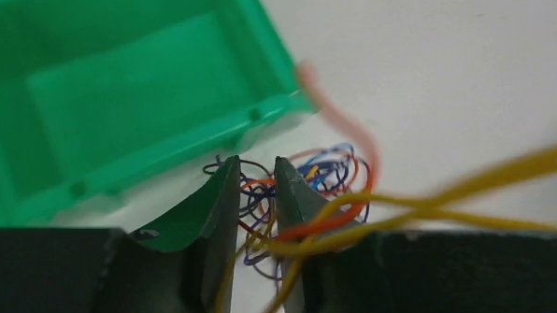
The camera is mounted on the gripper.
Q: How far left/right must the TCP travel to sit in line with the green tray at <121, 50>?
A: 9.8 cm left
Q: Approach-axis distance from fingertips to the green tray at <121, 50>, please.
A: 12.4 cm
